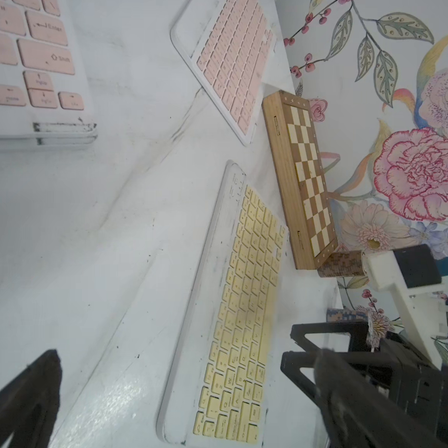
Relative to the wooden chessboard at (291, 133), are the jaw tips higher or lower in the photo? lower
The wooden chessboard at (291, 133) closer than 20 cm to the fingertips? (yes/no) no
